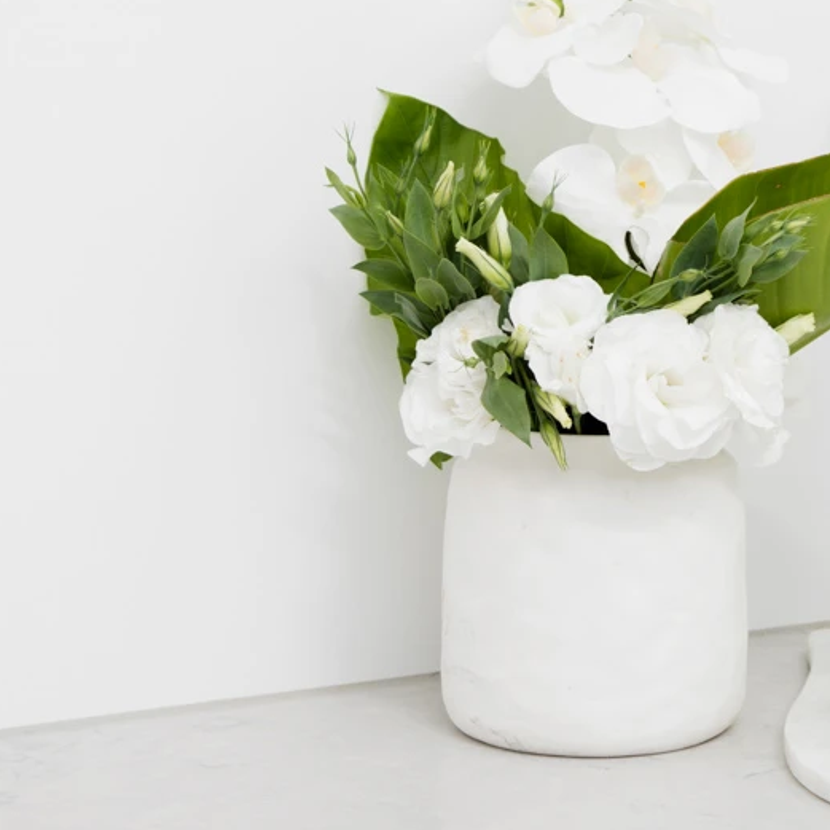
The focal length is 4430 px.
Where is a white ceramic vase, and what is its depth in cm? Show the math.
Pixel: (593, 599)
Edges: (450, 494), (739, 704)
Span in pixels = sqrt((739 - 450)^2 + (704 - 494)^2) = 357 px
Real span: about 19.6 cm
Depth = focal length * real span / span in pixels = 4430 * 19.6 / 357 = 243.2 cm
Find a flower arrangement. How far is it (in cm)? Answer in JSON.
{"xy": [663, 255], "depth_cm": 248.5}
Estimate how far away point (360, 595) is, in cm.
258.7
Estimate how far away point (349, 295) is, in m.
2.586
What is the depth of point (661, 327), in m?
2.376
